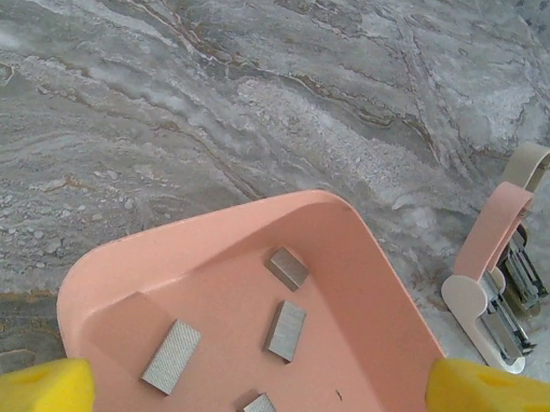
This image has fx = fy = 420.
Q: If the end effector travels 0.05 metres straight along where it's pointed, does it stop short of the salmon-pink tray at pixel (379, 288)?
A: Yes
Q: Right or left: which way to slide the gripper toward the salmon-pink tray at pixel (379, 288)?
A: right
